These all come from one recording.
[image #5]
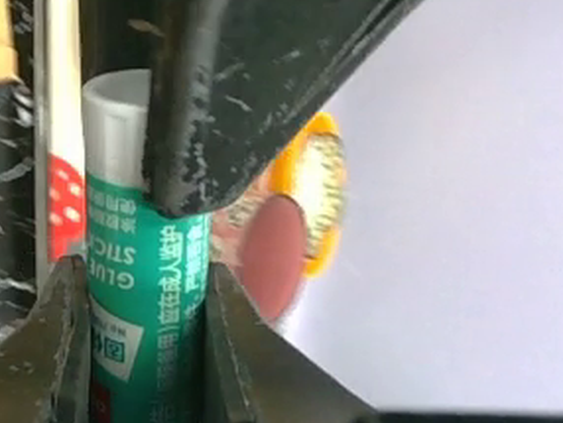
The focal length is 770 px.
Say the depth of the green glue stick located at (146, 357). 116 millimeters.
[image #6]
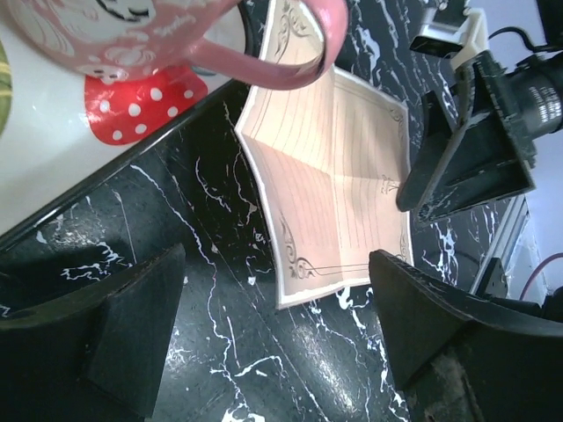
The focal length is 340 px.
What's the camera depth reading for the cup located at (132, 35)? 130 millimeters.
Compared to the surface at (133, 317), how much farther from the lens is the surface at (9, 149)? 46 millimeters.
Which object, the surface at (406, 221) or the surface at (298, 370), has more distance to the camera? The surface at (406, 221).
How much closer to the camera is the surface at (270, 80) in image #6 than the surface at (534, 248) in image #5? 527 millimeters.
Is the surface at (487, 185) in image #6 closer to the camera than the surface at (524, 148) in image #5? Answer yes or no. Yes.
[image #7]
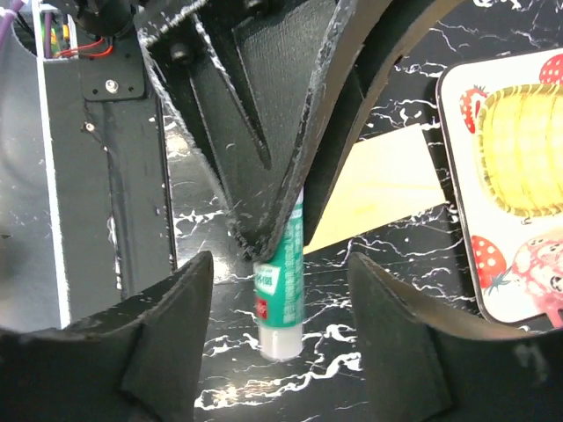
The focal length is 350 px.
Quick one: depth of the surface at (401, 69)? 452 millimeters.
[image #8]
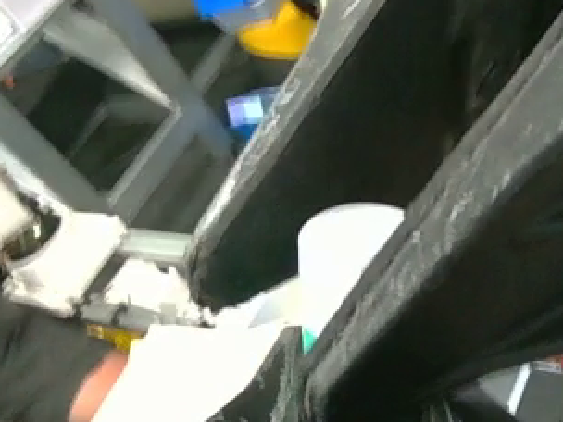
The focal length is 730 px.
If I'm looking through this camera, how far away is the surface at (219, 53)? 2794 millimeters.
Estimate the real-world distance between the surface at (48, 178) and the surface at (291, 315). 1674 millimeters.
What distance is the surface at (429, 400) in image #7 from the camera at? 68 millimeters.
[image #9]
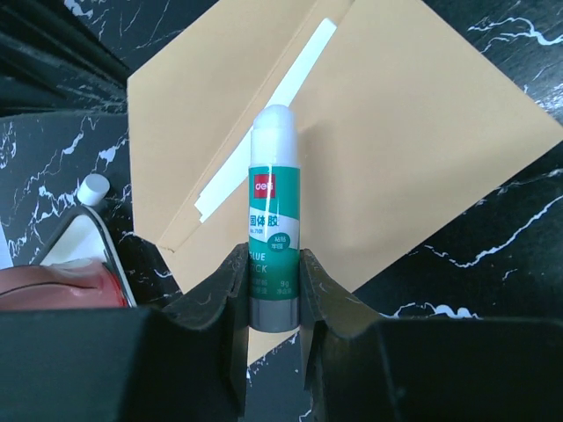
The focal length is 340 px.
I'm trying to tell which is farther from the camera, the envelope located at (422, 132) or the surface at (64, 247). The surface at (64, 247).
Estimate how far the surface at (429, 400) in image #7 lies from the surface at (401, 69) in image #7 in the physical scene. 464 millimeters.
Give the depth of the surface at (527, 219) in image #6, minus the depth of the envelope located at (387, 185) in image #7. 223 millimeters.
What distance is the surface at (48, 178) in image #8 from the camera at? 2305 millimeters.
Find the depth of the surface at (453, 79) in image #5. 705 millimeters.
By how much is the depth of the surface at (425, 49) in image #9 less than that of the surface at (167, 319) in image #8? 785 millimeters.
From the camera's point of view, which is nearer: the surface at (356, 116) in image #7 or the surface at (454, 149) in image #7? The surface at (356, 116) in image #7.
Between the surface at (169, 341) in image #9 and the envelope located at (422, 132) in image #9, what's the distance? 125 millimeters.
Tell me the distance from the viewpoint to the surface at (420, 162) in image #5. 727 millimeters.
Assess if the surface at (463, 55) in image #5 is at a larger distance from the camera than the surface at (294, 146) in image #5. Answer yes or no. Yes.
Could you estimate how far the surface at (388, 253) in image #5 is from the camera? 749 millimeters.
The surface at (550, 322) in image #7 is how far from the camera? 458 millimeters.
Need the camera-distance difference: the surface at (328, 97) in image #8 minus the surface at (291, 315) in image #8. -687 millimeters.
